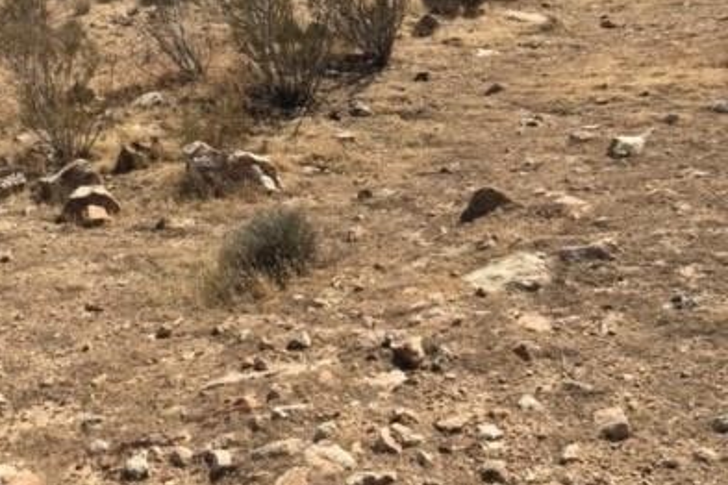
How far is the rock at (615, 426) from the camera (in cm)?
313.9
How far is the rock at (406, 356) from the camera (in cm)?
374.0
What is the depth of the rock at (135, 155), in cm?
671.5
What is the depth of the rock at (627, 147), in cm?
566.0
